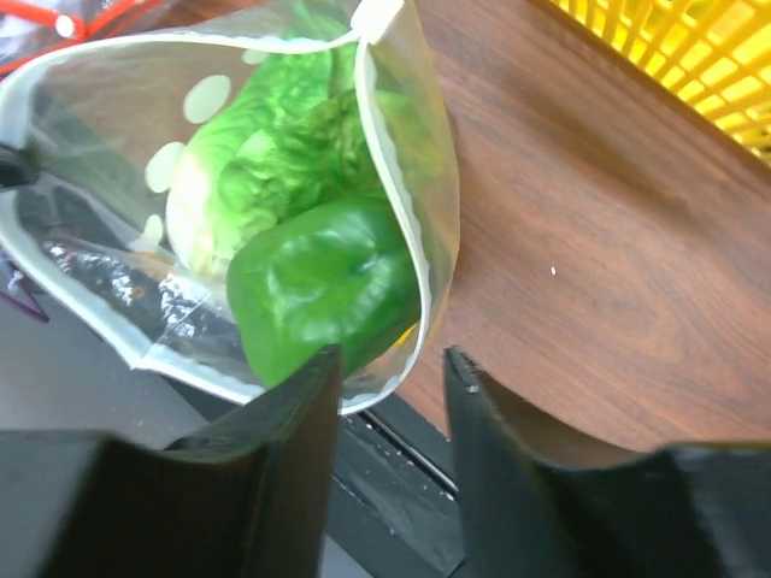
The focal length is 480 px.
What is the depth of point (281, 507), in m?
0.072
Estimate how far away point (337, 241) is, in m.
0.175
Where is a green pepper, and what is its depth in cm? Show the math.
Position in the image: (325, 277)
Opposite edges: (298, 216), (350, 372)
Size in the image = sqrt((350 - 298)^2 + (372 - 216)^2) = 164 px
True size: about 6.4 cm
Depth = focal length * true size / size in the image = 480 * 6.4 / 164 = 18.7 cm
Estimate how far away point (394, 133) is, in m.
0.165
